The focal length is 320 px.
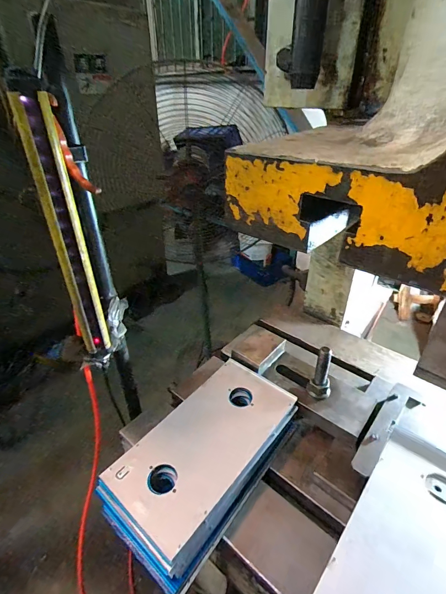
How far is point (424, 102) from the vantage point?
19.7 centimetres

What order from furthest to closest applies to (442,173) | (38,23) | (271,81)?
(271,81) → (38,23) → (442,173)

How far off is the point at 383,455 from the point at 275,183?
0.43 metres

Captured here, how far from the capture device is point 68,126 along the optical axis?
1.302 feet

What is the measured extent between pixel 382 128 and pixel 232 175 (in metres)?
0.11

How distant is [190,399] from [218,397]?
0.05 meters

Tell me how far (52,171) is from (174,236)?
334 mm

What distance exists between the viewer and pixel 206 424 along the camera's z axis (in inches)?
20.14

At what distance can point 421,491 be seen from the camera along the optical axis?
1.406ft

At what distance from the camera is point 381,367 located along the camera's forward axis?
683 millimetres

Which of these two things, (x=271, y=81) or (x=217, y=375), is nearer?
(x=271, y=81)

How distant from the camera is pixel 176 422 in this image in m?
0.51

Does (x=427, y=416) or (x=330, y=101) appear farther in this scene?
(x=427, y=416)

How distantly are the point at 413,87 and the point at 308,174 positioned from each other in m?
0.09

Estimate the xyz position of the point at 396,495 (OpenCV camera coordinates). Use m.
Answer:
(0.225, 0.257, 0.425)

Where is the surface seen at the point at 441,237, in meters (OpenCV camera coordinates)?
(0.117, -0.032, 0.172)

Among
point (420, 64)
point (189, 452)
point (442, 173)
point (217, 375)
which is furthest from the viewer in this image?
point (217, 375)

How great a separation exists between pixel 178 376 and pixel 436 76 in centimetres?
73.7

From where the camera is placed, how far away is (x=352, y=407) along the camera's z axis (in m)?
0.54

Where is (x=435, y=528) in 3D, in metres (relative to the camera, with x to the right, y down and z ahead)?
(0.255, 0.278, 0.395)

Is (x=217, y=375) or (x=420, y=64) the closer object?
(x=420, y=64)

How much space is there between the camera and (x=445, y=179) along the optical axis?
0.525 feet

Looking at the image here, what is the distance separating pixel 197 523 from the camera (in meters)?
0.40
